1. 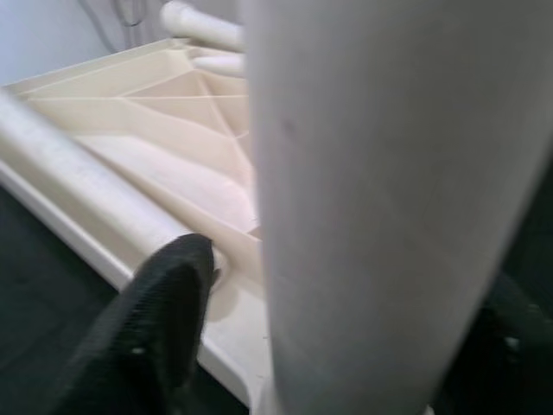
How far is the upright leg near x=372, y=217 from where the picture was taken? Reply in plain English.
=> It's 0.055 metres away.
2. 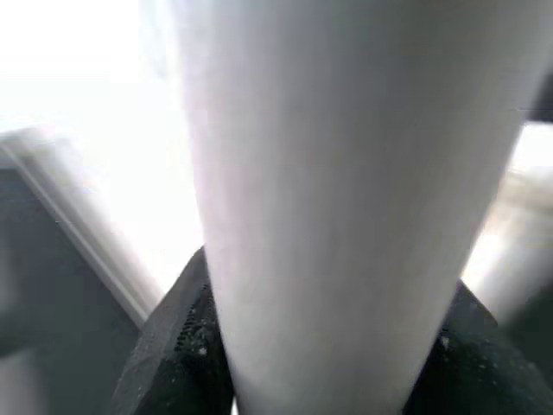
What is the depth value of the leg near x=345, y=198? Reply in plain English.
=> Estimated at 0.052 metres.
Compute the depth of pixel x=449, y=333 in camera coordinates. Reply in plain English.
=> That's 0.061 metres.
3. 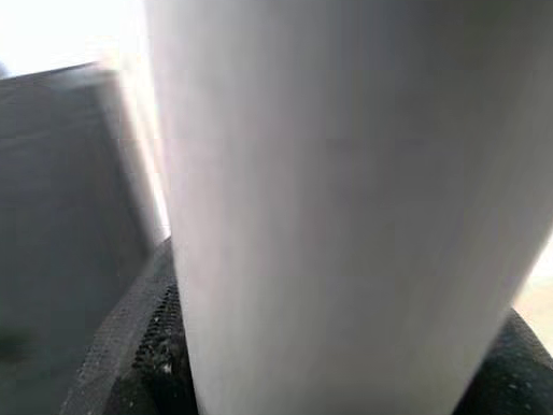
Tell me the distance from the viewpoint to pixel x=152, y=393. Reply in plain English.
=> Looks like 0.060 metres.
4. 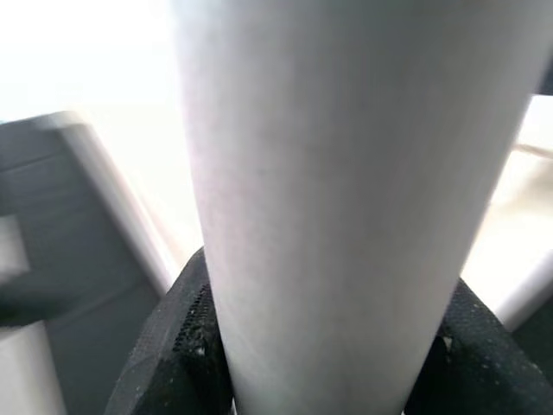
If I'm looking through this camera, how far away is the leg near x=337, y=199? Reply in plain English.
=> 0.052 metres or so.
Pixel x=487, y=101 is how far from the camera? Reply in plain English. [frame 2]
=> 0.045 metres, roughly.
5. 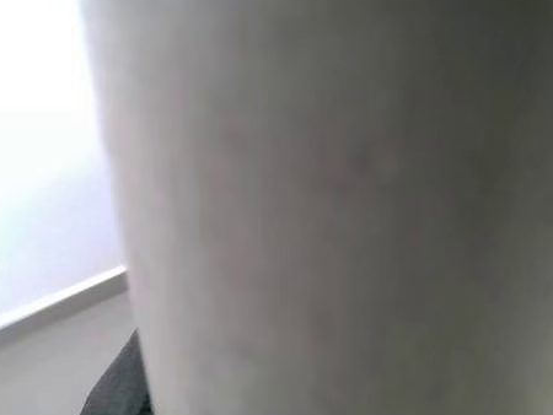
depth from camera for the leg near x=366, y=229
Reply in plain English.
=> Depth: 0.046 metres.
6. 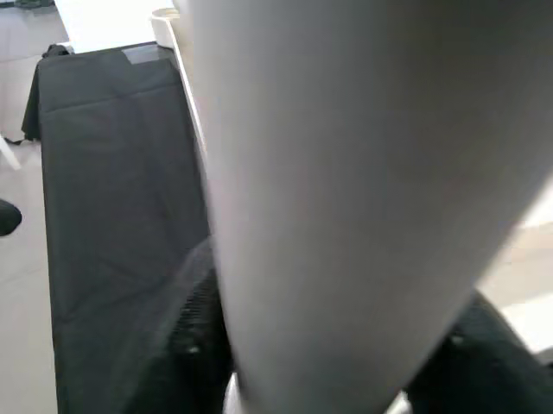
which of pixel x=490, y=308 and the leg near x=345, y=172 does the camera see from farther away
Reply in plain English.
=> I think pixel x=490, y=308.
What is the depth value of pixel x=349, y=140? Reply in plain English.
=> Maybe 0.045 metres.
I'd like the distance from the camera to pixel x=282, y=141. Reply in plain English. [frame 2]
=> I'd say 0.050 metres.
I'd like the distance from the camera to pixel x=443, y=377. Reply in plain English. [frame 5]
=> Pixel x=443, y=377 sits about 0.051 metres away.
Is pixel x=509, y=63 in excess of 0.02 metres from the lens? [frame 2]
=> Yes
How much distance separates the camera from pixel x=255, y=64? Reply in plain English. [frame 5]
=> Roughly 0.043 metres.
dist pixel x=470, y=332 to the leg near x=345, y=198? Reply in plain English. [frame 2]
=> About 0.035 metres.
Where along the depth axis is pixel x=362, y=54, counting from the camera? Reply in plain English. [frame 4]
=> About 0.043 metres from the camera.
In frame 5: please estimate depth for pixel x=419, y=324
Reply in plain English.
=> It's about 0.049 metres away.
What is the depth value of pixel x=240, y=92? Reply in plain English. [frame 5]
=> Roughly 0.045 metres.
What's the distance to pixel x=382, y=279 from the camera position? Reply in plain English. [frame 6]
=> It's roughly 0.054 metres from the lens.
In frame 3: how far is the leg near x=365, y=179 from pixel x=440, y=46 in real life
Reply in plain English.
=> Looks like 0.015 metres.
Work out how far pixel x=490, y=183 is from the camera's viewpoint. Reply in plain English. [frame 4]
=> Depth: 0.057 metres.
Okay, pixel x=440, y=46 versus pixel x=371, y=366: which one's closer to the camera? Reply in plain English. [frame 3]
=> Pixel x=440, y=46 is closest.
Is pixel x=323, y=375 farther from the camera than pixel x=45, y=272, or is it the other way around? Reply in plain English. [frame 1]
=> Pixel x=45, y=272, by depth.
